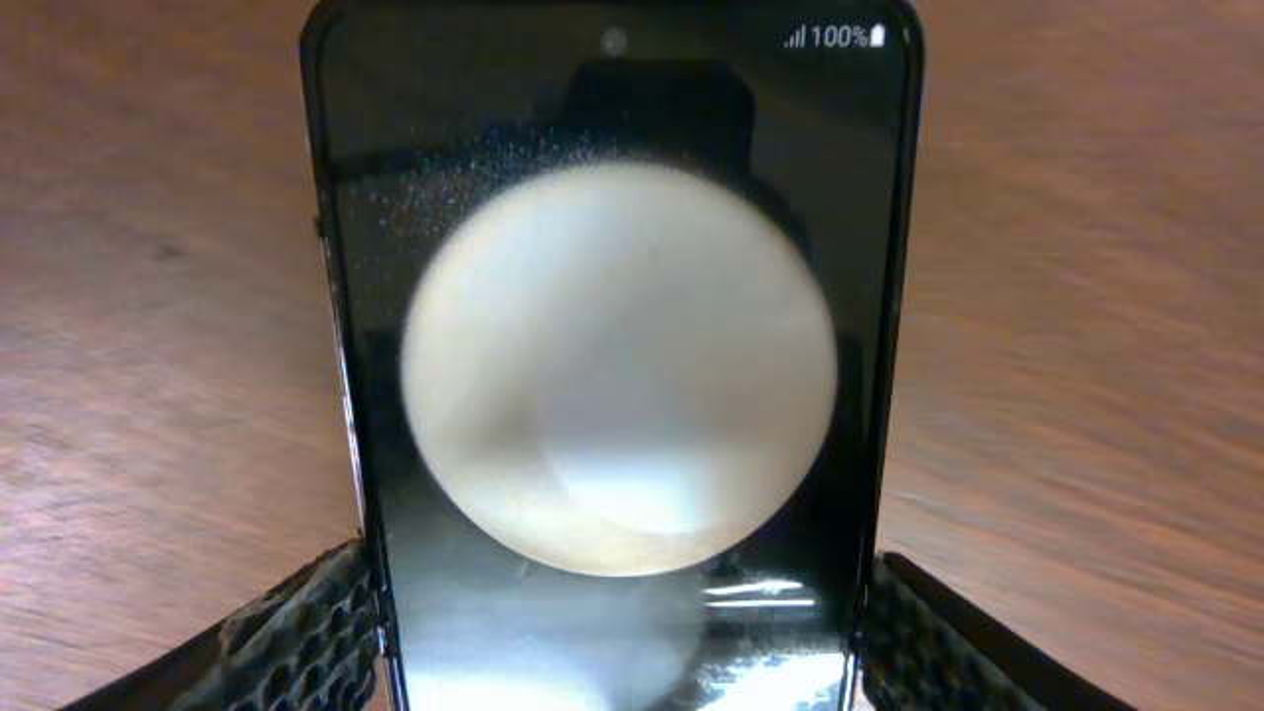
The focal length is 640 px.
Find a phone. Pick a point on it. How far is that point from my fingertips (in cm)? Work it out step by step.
Where the fingertips would meet: pixel (626, 584), depth ≈ 9.5 cm
Phone: pixel (747, 97), depth ≈ 7.5 cm
Forward = object depth − fingertip depth = 7.5 − 9.5 = -2.0 cm
Right of the fingertips ≈ 1.4 cm
Down from the fingertips ≈ -6.4 cm
Straight-line distance = √(forward² + right² + down²) = √((-2.0)² + 1.4² + (-6.4)²) = 6.8 cm
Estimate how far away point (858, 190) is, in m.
0.078
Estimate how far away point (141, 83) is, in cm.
10.4
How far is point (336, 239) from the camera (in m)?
0.079
